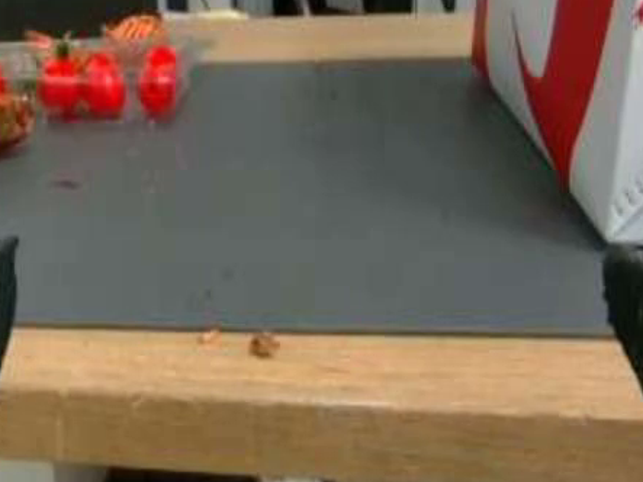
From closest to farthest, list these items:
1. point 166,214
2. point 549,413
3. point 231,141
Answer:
1. point 549,413
2. point 166,214
3. point 231,141

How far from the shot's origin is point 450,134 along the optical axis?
445 millimetres

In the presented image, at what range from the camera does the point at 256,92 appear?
0.544 metres

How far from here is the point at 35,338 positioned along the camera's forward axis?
0.258 m

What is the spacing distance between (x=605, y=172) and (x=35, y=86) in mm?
407

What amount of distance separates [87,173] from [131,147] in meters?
0.044

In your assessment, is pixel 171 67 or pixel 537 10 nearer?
pixel 537 10

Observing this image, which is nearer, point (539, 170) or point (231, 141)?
point (539, 170)

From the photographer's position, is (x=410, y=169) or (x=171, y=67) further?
(x=171, y=67)

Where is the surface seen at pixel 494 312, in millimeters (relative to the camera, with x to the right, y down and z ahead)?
(62, 20, 268)

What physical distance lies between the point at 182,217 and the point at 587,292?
0.182 m

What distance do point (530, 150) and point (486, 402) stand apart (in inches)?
8.48

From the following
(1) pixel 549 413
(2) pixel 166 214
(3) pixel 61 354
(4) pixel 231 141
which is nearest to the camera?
(1) pixel 549 413

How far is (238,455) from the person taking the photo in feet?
0.762

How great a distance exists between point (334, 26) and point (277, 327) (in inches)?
22.14

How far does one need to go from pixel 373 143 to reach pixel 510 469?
232 millimetres

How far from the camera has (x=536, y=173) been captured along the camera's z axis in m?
0.383

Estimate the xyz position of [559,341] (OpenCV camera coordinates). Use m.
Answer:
(0.080, 0.026, 0.251)

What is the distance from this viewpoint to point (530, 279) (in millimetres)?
288

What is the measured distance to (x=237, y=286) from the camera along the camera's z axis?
0.288m

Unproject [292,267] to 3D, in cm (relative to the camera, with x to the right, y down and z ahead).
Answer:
(-1.2, 0.8, 30.0)

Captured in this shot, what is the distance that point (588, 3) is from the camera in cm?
31.8

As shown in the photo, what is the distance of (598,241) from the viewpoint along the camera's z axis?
315 millimetres
